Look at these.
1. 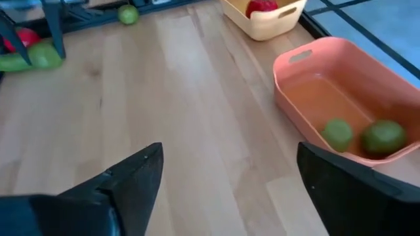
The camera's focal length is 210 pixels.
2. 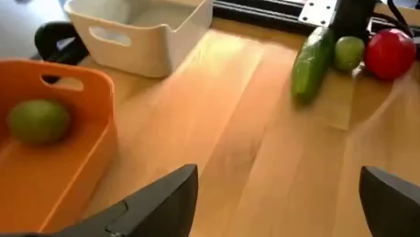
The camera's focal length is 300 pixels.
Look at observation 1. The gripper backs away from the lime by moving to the left.
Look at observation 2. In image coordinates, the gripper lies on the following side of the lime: right.
